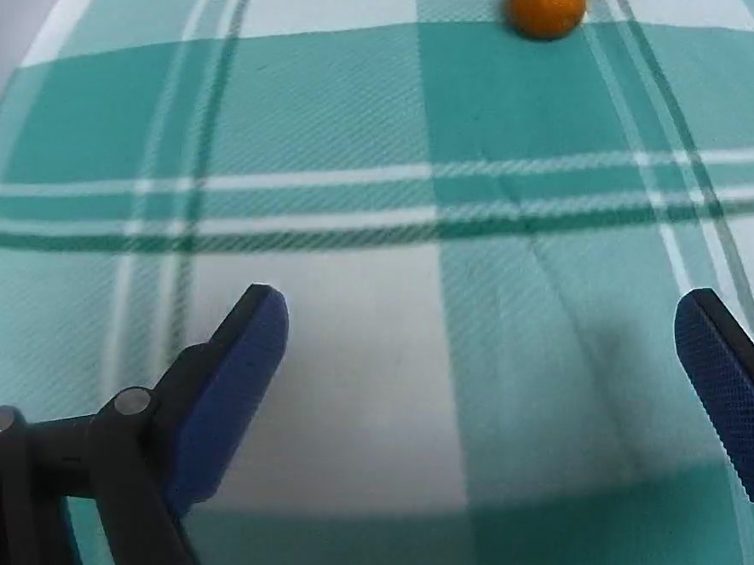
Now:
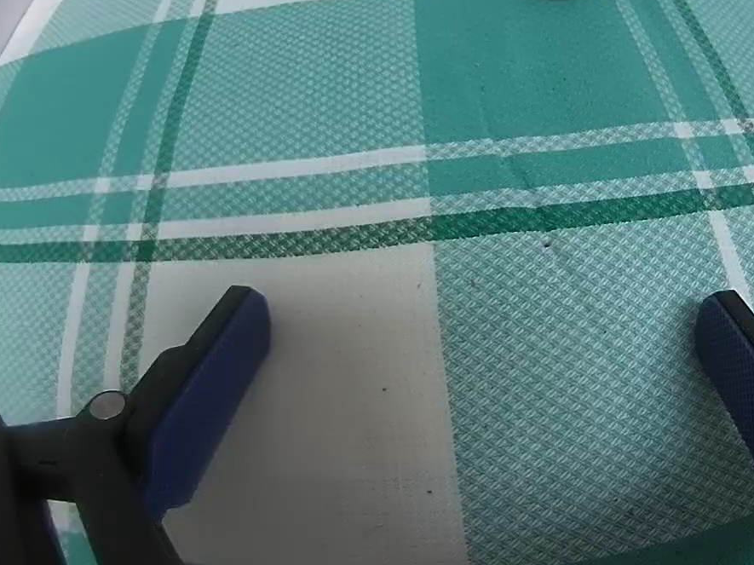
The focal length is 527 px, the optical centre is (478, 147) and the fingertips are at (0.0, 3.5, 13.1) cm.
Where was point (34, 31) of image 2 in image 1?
[59, 37]
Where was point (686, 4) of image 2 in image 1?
[650, 50]
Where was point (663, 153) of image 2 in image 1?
[623, 177]
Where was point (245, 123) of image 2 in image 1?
[275, 138]
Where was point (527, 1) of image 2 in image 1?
[516, 43]
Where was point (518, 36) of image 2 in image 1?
[508, 73]
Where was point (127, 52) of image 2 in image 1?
[158, 65]
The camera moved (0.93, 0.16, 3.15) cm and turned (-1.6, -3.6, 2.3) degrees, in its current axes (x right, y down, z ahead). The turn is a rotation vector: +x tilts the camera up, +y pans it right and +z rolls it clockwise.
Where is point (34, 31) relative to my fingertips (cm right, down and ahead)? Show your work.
Same point in image 1: (59, 37)
Lens distortion: too large to triangulate
Depth by eye ≈ 18.1 cm
Right of the camera ≈ -21.3 cm
Down from the camera ≈ -5.5 cm
From the fingertips = (right, down, depth) − fingertips = (-21.3, -5.5, 18.1) − (0.0, 3.5, 13.1) = (-21.3, -9.0, 5.0) cm
Is that point where the fingertips would close? no
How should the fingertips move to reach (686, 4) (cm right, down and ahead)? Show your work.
Same point in image 1: (650, 50)
Lens distortion: too large to triangulate
Depth by eye ≈ 17.7 cm
Right of the camera ≈ 7.6 cm
Down from the camera ≈ -5.2 cm
From the fingertips = (right, down, depth) − fingertips = (7.6, -5.2, 17.7) − (0.0, 3.5, 13.1) = (7.6, -8.7, 4.6) cm
Is that point where the fingertips would close? no
